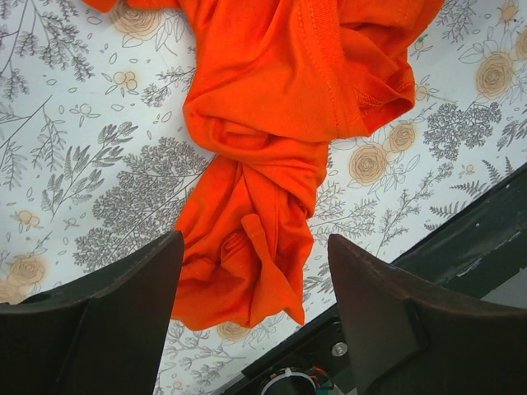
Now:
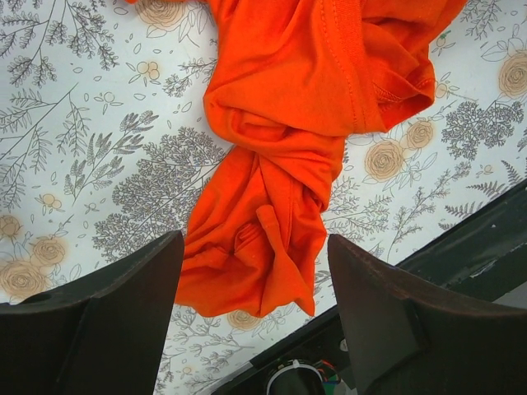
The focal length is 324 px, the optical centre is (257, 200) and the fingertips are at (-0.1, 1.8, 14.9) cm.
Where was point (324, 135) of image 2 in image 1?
[307, 141]
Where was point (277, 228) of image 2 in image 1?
[263, 237]
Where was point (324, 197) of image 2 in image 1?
[309, 204]
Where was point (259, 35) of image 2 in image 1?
[238, 42]
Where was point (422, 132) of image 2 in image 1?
[404, 134]
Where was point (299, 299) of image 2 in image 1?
[288, 307]
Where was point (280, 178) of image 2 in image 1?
[264, 187]
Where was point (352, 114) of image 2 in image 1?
[334, 120]
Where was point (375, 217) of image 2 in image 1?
[362, 221]
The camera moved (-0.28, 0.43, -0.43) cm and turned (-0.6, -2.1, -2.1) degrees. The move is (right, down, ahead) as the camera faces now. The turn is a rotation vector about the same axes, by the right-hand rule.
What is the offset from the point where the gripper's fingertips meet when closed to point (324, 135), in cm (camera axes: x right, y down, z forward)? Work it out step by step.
Same point in image 1: (307, 141)
Lens distortion: small
Corrected for the turn = (307, 141) rotated by (0.6, 2.1, 2.1) degrees = (322, 139)
Disparity in y = 139 − 135 = 4 px, too small to triangulate
Depth ≈ 24.9 cm
Right of the camera = (x − centre x) × depth / focal length = (324 − 257) × 24.9 / 324 = 5.1 cm
Down from the camera = (y − centre y) × depth / focal length = (135 − 200) × 24.9 / 324 = -5.0 cm
Offset = (right, down, depth) − fingertips = (5.1, -5.0, 24.9) − (-0.1, 1.8, 14.9) = (5.2, -6.8, 10.0) cm
Between the fingers? no
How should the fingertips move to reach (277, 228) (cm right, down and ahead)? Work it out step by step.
Same point in image 1: (263, 237)
Lens distortion: small
Corrected for the turn = (263, 237) rotated by (0.6, 2.1, 2.1) degrees = (274, 234)
Disparity in y = 234 − 228 = 6 px, too small to triangulate
Depth ≈ 26.2 cm
Right of the camera = (x − centre x) × depth / focal length = (277 − 257) × 26.2 / 324 = 1.6 cm
Down from the camera = (y − centre y) × depth / focal length = (228 − 200) × 26.2 / 324 = 2.3 cm
Offset = (right, down, depth) − fingertips = (1.6, 2.3, 26.2) − (-0.1, 1.8, 14.9) = (1.7, 0.5, 11.3) cm
Between the fingers? no
